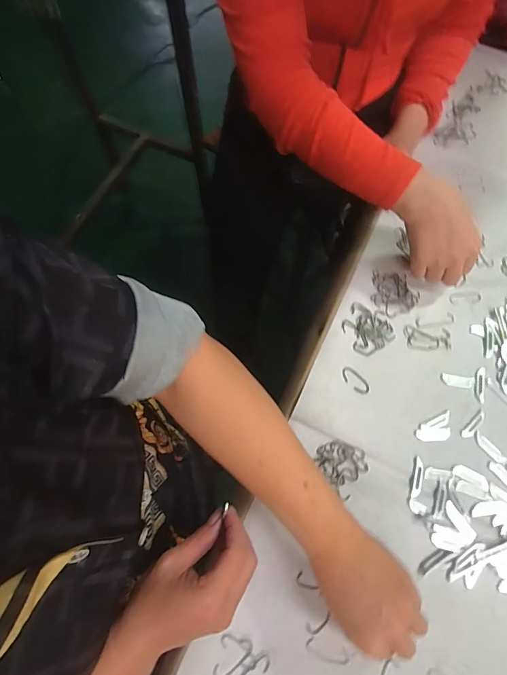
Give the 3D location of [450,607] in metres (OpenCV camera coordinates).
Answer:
(0.198, 0.271, 0.380)

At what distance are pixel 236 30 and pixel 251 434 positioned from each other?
421 mm

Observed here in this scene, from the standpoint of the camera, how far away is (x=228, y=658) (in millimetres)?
358

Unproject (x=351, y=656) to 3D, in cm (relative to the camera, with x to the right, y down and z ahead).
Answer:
(9.3, 30.5, 36.2)

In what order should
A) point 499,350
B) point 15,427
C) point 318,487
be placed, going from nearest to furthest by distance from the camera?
point 15,427, point 318,487, point 499,350

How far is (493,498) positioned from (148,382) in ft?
1.28

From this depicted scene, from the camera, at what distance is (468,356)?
1.541 feet

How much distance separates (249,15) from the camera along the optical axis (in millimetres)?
393

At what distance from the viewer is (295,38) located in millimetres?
399

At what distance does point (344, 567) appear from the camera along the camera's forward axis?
30.5 centimetres

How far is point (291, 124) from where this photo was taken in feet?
1.41

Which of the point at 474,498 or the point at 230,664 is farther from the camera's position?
the point at 474,498

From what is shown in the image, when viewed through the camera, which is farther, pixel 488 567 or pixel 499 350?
pixel 499 350

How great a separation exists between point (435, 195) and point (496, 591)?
0.42 metres

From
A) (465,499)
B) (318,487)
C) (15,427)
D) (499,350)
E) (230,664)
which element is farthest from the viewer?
(499,350)

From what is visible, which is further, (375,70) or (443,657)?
(375,70)

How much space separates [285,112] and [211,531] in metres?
0.44

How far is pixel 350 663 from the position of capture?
0.36m

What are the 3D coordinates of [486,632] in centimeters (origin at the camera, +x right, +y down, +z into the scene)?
(23.0, 29.1, 37.4)

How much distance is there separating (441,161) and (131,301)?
1.755ft

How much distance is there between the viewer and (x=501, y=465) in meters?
0.42

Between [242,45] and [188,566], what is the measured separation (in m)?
0.51

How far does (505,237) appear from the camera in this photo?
0.53 m
